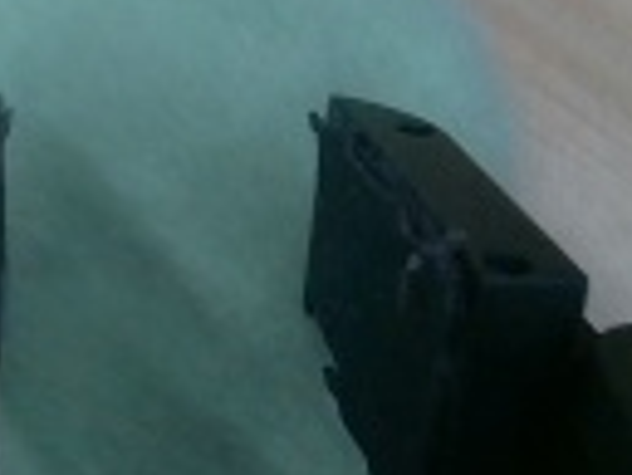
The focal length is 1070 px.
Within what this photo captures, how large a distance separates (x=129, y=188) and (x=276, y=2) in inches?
0.96

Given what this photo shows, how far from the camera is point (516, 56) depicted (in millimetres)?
149

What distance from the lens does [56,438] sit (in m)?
0.092

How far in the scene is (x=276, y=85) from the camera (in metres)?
0.103

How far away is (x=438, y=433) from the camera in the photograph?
75mm

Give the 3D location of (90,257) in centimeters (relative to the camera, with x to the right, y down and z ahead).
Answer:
(-2.1, 0.2, 9.8)

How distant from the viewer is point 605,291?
144mm

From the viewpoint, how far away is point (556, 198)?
0.145m

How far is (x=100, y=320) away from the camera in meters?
0.097

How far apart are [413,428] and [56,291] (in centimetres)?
3.8

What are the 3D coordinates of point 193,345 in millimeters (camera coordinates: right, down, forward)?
(-11, 10, 97)

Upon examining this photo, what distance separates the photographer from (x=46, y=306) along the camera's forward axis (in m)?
0.098

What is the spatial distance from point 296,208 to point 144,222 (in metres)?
0.014

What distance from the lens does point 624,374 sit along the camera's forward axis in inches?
2.74

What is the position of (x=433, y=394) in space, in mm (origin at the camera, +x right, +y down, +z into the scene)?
(7, 10, 75)
